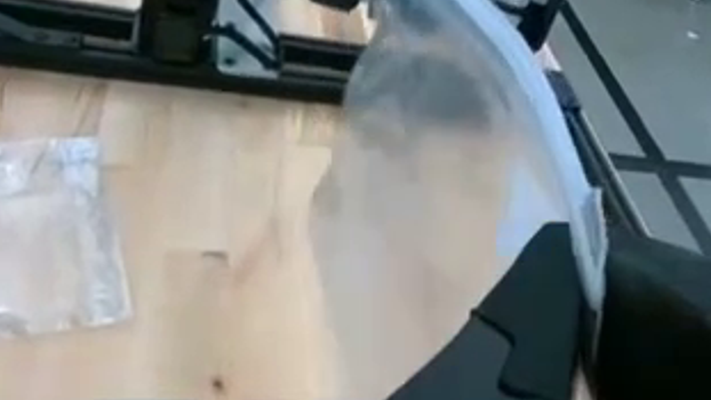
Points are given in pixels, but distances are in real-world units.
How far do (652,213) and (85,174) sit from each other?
1.592 m

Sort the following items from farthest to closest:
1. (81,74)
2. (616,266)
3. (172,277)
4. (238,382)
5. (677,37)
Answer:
(677,37)
(81,74)
(172,277)
(238,382)
(616,266)

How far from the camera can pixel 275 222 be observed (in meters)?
0.549

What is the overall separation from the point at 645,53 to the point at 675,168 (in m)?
0.670

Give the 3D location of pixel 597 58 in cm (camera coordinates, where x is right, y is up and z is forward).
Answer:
(81.6, 47.5, 237.9)

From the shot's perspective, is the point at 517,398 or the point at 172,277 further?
the point at 172,277

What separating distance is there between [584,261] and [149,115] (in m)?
0.544

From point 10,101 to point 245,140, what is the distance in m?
0.162

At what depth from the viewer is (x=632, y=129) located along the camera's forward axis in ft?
6.903

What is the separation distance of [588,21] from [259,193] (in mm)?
2298

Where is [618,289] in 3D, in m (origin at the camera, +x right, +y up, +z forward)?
(0.030, -0.010, 0.082)

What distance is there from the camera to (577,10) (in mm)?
2605

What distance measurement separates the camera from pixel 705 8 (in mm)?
2956

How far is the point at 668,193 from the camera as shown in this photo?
1912 millimetres

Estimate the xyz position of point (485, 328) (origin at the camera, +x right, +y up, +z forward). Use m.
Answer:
(0.012, -0.012, 0.070)

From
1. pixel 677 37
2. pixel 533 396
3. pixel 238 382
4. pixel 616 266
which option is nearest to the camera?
pixel 533 396

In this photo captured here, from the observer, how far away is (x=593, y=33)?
2.499 meters

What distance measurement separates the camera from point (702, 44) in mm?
2680

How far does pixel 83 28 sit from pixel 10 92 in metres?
0.084

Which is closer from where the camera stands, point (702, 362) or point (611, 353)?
point (702, 362)

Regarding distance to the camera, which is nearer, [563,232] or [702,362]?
[702,362]

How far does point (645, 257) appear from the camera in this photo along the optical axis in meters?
0.083

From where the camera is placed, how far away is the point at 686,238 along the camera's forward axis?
1.777 meters
